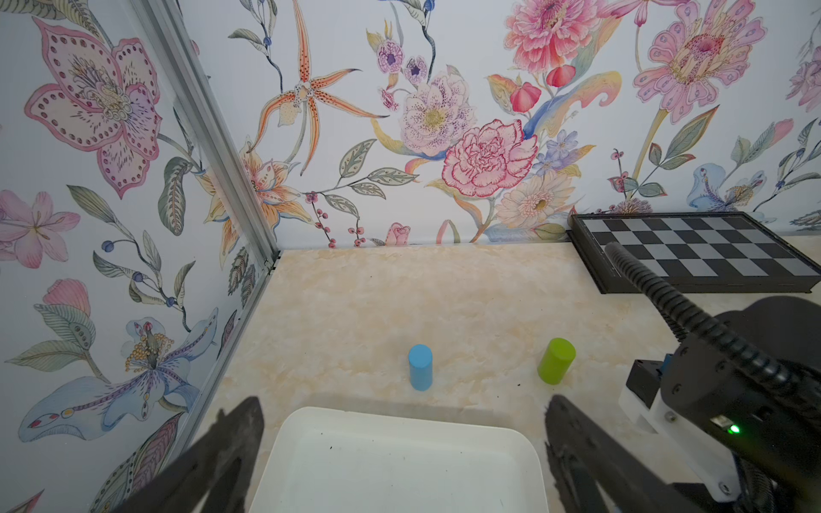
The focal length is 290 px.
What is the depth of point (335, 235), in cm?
60.6
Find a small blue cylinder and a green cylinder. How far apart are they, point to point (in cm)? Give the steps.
Small blue cylinder: pixel (420, 357), depth ≈ 34.8 cm
Green cylinder: pixel (560, 353), depth ≈ 34.0 cm
Offset in the image plane ≈ 16.5 cm
Depth offset = 34.8 - 34.0 = 0.8 cm
Straight-line distance = √(offset in the image plane² + depth offset²) = √(16.5² + 0.8²) = 16.5 cm
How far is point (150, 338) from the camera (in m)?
0.36
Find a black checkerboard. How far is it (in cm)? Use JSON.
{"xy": [708, 252], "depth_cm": 47.1}
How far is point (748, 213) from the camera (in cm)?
54.4
